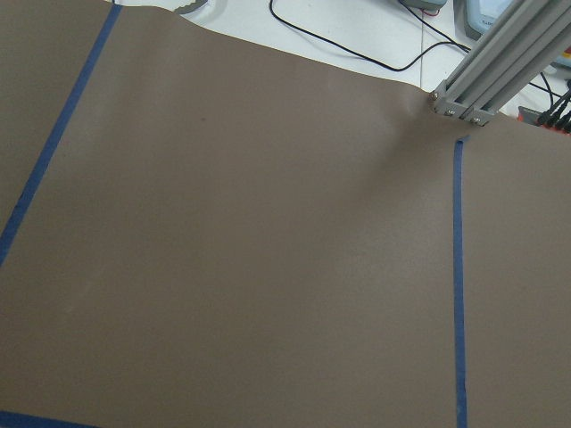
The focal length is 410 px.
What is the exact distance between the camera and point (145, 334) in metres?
0.325

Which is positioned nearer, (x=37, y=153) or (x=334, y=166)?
(x=37, y=153)

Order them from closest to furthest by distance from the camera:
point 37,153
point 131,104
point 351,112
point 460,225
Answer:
point 37,153 → point 131,104 → point 460,225 → point 351,112

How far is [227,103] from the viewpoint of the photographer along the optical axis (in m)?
0.425

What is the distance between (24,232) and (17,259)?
2.3 centimetres

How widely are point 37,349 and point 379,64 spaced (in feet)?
1.880

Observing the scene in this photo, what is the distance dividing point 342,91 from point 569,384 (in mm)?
368

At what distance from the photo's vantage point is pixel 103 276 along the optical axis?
334mm

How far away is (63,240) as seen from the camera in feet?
1.112

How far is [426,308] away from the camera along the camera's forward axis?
38.4 centimetres

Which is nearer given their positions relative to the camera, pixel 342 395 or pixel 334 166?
pixel 342 395

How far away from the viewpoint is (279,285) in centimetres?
36.2

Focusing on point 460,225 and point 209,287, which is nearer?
point 209,287

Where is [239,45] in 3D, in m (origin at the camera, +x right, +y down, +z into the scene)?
(-0.051, -0.188, 0.458)

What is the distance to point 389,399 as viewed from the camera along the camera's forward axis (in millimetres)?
344

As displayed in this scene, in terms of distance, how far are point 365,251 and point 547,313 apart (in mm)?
195

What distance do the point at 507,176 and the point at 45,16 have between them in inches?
20.49

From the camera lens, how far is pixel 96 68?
16.06 inches

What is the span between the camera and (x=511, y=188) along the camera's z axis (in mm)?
463

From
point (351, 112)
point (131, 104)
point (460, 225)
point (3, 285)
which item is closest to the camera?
point (3, 285)

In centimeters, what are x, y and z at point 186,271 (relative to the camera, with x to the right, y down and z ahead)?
(-8.4, 4.7, 35.0)

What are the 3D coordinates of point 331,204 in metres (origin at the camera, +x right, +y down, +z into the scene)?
(0.044, -0.012, 0.405)

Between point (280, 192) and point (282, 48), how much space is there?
30.6 cm
